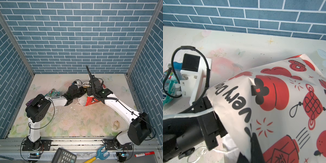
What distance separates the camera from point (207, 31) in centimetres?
49.6

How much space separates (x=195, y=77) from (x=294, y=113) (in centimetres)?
17.7

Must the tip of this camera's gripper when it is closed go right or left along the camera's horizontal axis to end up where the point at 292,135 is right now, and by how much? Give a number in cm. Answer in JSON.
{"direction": "right", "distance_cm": 5.8}

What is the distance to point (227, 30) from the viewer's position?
1.657 ft

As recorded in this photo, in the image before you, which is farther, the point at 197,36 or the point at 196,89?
the point at 197,36

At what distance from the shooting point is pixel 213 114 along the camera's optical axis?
0.447 ft

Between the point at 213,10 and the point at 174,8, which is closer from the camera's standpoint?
the point at 213,10

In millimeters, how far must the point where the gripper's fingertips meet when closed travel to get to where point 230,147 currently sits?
215

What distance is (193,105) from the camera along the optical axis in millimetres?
142

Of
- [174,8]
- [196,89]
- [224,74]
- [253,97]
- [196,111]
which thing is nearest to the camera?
[253,97]

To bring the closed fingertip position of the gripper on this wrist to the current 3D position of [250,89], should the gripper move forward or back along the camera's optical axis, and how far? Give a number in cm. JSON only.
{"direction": "forward", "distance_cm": 1.9}

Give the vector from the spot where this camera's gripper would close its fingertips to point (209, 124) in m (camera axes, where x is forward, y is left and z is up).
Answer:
(0.037, 0.053, -0.002)

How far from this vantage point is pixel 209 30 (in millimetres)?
495

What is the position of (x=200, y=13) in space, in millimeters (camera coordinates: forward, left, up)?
(466, 209, 305)

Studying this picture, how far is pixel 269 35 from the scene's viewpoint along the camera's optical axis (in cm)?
42.7

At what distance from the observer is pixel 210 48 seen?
44.3cm

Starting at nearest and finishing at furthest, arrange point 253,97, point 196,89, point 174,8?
point 253,97
point 196,89
point 174,8

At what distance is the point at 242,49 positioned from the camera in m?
0.415

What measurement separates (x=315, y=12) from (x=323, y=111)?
0.367 meters

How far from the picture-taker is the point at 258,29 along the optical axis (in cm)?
45.0

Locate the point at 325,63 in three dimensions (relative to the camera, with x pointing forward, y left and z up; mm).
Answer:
(333, -307, 63)

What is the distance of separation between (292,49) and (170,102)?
0.521 meters

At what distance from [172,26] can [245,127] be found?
74.3 centimetres

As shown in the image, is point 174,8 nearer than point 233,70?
No

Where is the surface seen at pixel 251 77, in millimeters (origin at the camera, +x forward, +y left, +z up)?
(120, -10, 4)

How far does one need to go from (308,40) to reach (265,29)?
19.2 centimetres

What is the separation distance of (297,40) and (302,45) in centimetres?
3.3
